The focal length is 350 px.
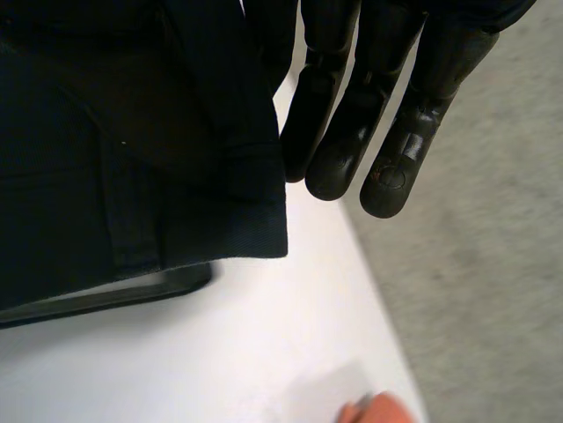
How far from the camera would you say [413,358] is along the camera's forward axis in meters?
0.606

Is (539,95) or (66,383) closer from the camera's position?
(66,383)

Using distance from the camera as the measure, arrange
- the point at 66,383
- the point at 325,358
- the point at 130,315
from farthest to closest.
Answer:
the point at 325,358
the point at 130,315
the point at 66,383

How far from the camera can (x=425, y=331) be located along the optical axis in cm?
59.5

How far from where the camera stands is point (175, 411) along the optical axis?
212 millimetres

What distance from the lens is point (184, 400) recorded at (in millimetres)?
219

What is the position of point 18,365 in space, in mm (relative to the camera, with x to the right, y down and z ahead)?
(-121, 73, 159)

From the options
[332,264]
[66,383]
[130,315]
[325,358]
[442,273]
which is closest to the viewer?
[66,383]

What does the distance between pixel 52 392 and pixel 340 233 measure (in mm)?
444

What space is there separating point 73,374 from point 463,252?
0.557 m

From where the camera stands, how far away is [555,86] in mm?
488

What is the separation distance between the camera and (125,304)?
0.211 meters

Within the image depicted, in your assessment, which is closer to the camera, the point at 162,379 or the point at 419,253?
the point at 162,379

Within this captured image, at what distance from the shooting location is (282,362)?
31.2cm

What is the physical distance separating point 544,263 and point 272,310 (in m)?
0.436

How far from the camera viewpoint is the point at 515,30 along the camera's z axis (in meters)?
0.508

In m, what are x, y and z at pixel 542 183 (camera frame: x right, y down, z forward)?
(0.386, -0.036, 0.501)

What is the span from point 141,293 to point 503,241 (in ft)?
1.750

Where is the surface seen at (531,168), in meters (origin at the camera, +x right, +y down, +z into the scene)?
(0.374, -0.059, 0.507)

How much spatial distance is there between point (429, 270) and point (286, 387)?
0.381 meters

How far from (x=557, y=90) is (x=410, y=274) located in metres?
0.348

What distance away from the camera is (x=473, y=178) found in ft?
1.791

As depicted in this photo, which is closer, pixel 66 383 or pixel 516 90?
pixel 66 383
